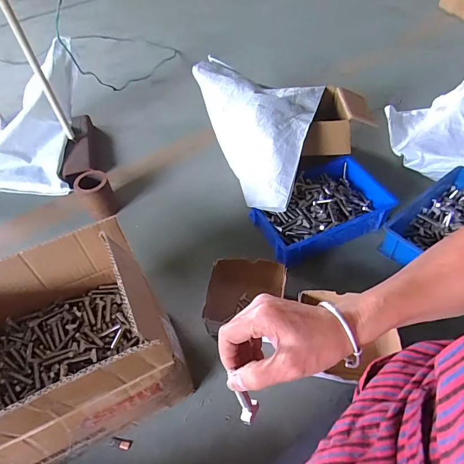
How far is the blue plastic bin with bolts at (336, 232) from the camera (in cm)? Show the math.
Edge pixels: (266, 238), (386, 188)
True size ~ 31.5 cm
Apparent size = sqrt((386 - 266)**2 + (238 - 188)**2) = 130 px
Focal length ~ 360 px
Depth = focal length * true size / apparent size = 360 * 31.5 / 130 = 87.2 cm
